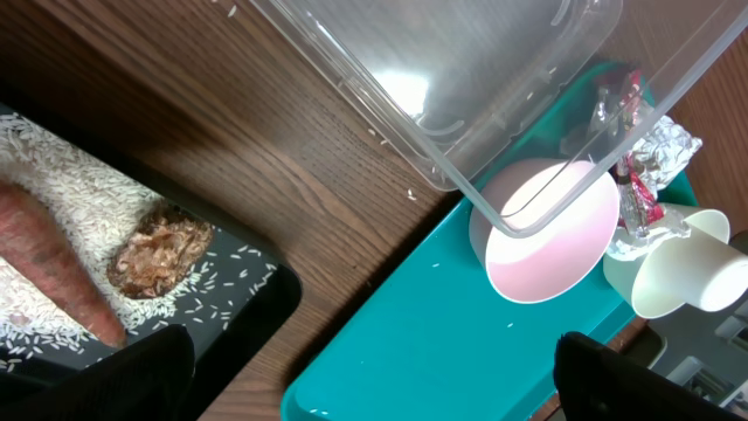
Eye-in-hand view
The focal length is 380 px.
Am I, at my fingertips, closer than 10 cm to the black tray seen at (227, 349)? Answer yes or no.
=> no
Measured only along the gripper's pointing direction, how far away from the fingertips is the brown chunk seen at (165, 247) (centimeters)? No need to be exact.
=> 12
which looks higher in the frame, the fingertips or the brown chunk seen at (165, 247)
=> the brown chunk seen at (165, 247)
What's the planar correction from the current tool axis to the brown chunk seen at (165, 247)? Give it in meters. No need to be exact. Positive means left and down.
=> [+0.12, +0.04]
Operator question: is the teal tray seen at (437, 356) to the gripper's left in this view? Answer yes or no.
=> no
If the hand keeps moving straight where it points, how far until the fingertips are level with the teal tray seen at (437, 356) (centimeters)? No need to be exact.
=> 20
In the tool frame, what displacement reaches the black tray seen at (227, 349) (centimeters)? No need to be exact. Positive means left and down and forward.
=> [+11, +14, +13]
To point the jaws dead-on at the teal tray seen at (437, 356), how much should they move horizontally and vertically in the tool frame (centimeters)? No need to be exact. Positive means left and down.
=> [-6, +22]
